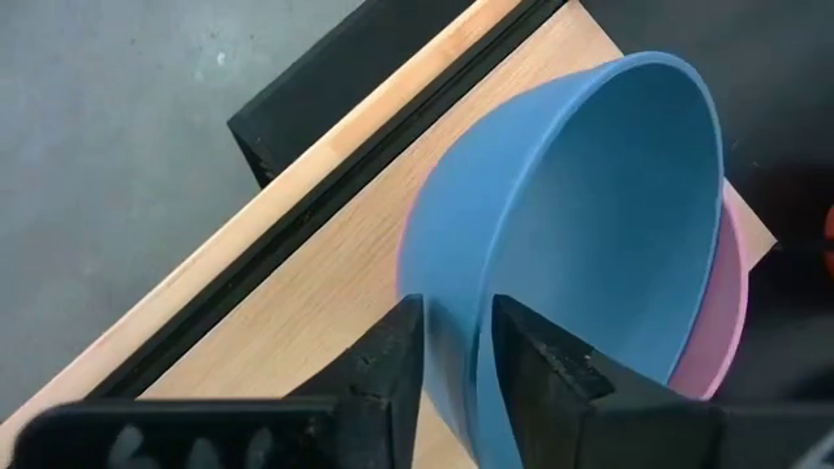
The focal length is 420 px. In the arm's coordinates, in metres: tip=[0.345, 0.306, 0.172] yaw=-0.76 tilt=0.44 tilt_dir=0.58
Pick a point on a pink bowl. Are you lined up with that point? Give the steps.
Pink bowl: at (733, 306)
Going straight down, the gripper lands at: (459, 312)
Gap right in the image ≈ 0.131 m
Gap up in the image ≈ -0.005 m
Image right, in the arm's axes = (cos(yaw), sin(yaw)) = (cos(-0.76), sin(-0.76)) = (0.725, -0.689)
Image up, in the arm's axes = (-sin(yaw), cos(yaw)) = (0.689, 0.725)
Move = gap right · image right + gap up · image up = 0.131 · (0.725, -0.689) + (-0.005) · (0.689, 0.725) = (0.092, -0.094) m
New position = tip + move = (0.345, 0.306) + (0.092, -0.094) = (0.437, 0.212) m
Length of the move = √(0.092² + (-0.094)²) = 0.132 m
Lined up (within 0.02 m)? 0.132 ≥ 0.02, so no
